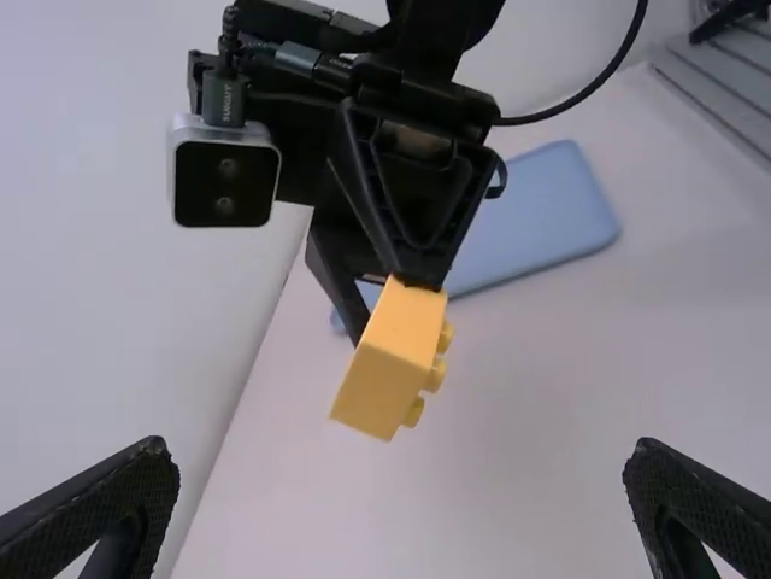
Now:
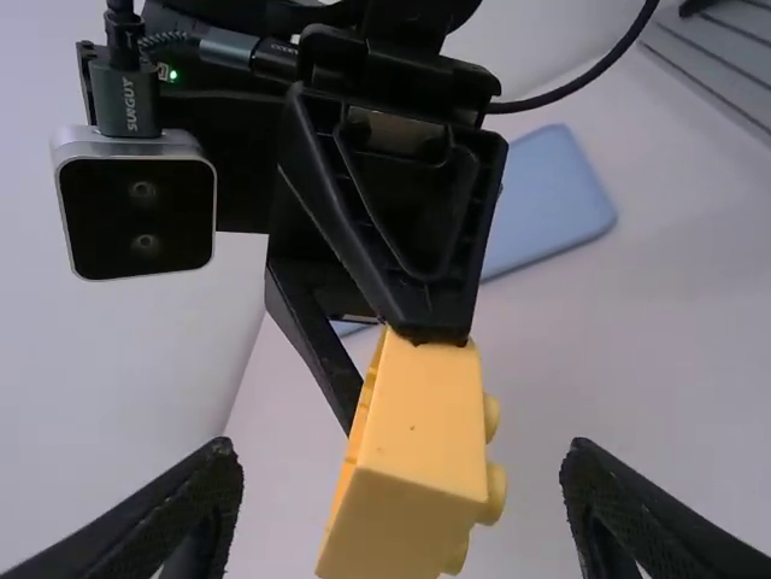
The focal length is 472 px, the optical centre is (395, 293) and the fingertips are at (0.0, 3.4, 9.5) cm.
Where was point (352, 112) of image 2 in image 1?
[384, 126]
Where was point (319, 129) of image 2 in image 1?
[360, 136]
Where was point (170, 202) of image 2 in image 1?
[245, 175]
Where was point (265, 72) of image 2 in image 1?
[322, 80]
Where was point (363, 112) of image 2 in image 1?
[392, 126]
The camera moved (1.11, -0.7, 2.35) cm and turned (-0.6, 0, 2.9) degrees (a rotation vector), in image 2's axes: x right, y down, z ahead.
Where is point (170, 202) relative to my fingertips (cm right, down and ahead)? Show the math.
In image 1: (245, 175)
Lens distortion: small
Corrected for the turn = (245, 175) rotated by (0.6, 0, -2.9) degrees = (239, 178)
Disparity in x = 239 − 170 = 69 px
Pixels from centre = 239 − 395 = -156 px
Depth = (focal length × move right − pixels from centre × move ahead) ÷ disparity = (472 × 1.11 − (-156) × 2.35) ÷ 69 = (523.92 − (-366.6)) ÷ 69 = 890.52 ÷ 69 = 12.9 cm
Right of the camera = (x − centre x) × depth ÷ focal length = (170 − 395) × 12.9 ÷ 472 = -6.1 cm
Down from the camera = (y − centre y) × depth ÷ focal length = (202 − 293) × 12.9 ÷ 472 = -2.5 cm
Offset = (right, down, depth) − fingertips = (-6.1, -2.5, 12.9) − (0.0, 3.4, 9.5) = (-6.1, -5.9, 3.4) cm
Between the fingers? no
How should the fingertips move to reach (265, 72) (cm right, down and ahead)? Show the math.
In image 1: (322, 80)
Lens distortion: small
Corrected for the turn = (322, 80) rotated by (0.6, 0, -2.9) degrees = (311, 78)
Disparity in x = 311 − 265 = 46 px
Pixels from centre = 311 − 395 = -84 px
Depth = (focal length × move right − pixels from centre × move ahead) ÷ disparity = (472 × 1.11 − (-84) × 2.35) ÷ 46 = (523.92 − (-197.4)) ÷ 46 = 721.32 ÷ 46 = 15.7 cm
Right of the camera = (x − centre x) × depth ÷ focal length = (265 − 395) × 15.7 ÷ 472 = -4.3 cm
Down from the camera = (y − centre y) × depth ÷ focal length = (72 − 293) × 15.7 ÷ 472 = -7.4 cm
Offset = (right, down, depth) − fingertips = (-4.3, -7.4, 15.7) − (0.0, 3.4, 9.5) = (-4.3, -10.8, 6.2) cm
Between the fingers? no
